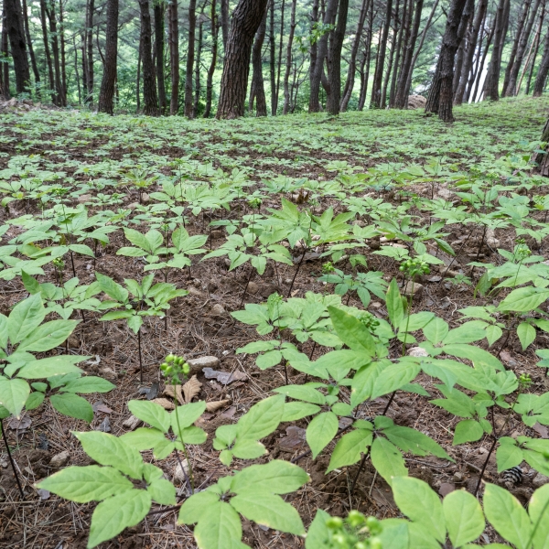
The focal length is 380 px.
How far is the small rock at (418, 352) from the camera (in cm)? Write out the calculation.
Edges: (407, 352), (428, 352)
Real size ≈ 11.4 cm
Size in the image = 428 − 407 = 21 px
Distance = focal length × real size / size in the image = 380 × 11.4 / 21 = 206.3 cm
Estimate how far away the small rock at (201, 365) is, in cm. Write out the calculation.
Edges: (190, 368), (219, 360)
Real size ≈ 15.6 cm
Size in the image = √((219 − 190)² + (368 − 360)²) = 30 px
Distance = focal length × real size / size in the image = 380 × 15.6 / 30 = 197.6 cm
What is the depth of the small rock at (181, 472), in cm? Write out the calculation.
Edges: (183, 459), (181, 482)
Real size ≈ 8.4 cm
Size in the image = √((183 − 181)² + (482 − 459)²) = 23 px
Distance = focal length × real size / size in the image = 380 × 8.4 / 23 = 138.8 cm
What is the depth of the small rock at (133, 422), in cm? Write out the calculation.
Edges: (125, 428), (137, 418)
Real size ≈ 6.8 cm
Size in the image = √((137 − 125)² + (428 − 418)²) = 16 px
Distance = focal length × real size / size in the image = 380 × 6.8 / 16 = 161.5 cm
